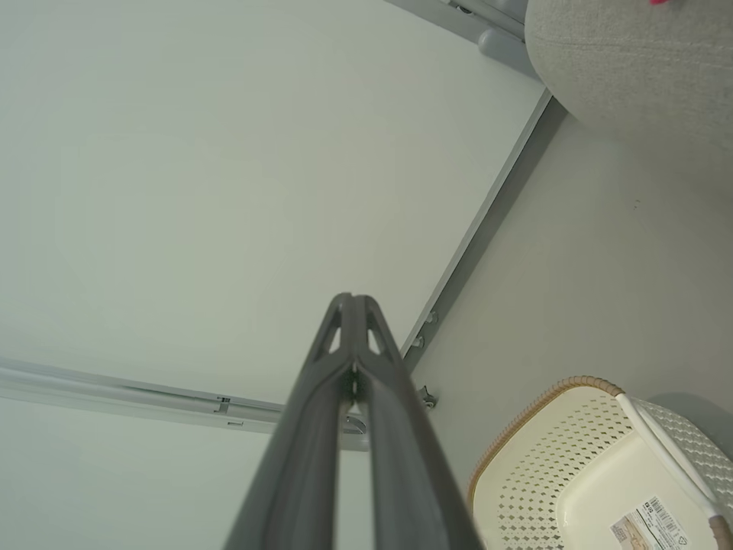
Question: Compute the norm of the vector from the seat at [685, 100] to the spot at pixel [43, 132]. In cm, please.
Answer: ~83.8 centimeters.

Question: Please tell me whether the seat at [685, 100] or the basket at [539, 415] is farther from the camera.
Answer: The basket.

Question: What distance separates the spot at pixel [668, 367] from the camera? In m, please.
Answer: ~0.470 meters.

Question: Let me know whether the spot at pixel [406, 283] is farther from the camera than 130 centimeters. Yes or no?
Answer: No.

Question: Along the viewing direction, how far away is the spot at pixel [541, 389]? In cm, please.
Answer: ~63.6 centimeters.

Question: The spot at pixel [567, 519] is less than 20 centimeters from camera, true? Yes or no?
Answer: No.

